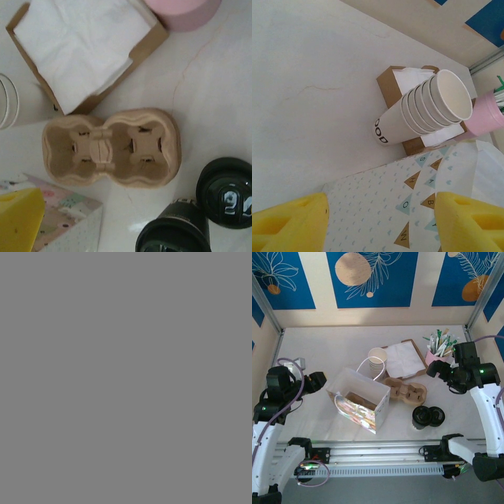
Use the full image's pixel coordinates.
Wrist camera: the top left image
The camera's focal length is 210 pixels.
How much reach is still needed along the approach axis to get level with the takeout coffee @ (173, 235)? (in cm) 7.3 centimetres.
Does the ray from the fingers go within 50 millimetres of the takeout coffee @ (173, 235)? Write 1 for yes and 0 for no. 0
